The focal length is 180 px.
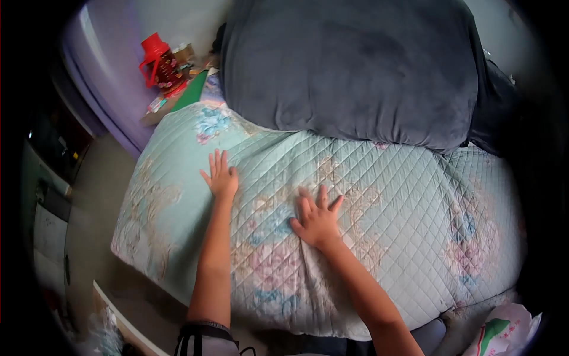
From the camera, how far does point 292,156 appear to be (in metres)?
0.501

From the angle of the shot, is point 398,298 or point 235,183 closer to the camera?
point 398,298

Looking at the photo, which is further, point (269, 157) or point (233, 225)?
point (269, 157)

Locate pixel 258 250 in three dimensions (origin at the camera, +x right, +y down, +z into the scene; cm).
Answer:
(-9.1, 15.2, 39.1)

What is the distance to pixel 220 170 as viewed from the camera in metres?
0.500

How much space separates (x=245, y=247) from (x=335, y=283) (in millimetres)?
220

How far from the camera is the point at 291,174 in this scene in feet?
1.571

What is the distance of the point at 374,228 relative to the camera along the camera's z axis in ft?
1.298

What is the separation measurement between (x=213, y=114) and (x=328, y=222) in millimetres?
443

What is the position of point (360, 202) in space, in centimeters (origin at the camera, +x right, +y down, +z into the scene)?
(15.1, 4.6, 42.9)

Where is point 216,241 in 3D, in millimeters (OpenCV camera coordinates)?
(-163, 114, 325)

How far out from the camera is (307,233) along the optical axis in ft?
1.255

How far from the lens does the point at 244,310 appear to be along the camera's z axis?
34.6 centimetres

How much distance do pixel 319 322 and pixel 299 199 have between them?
29.2 cm

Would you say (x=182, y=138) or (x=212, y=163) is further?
(x=212, y=163)

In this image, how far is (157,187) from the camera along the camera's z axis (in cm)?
35.9

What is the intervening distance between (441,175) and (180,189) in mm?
784

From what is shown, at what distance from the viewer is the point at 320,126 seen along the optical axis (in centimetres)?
47.1

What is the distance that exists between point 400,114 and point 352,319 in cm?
51.5

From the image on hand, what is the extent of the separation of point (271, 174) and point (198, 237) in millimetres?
269

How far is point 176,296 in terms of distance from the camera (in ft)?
1.074

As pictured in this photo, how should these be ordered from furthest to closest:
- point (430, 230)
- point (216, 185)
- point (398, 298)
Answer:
1. point (216, 185)
2. point (430, 230)
3. point (398, 298)

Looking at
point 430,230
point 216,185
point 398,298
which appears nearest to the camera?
point 398,298
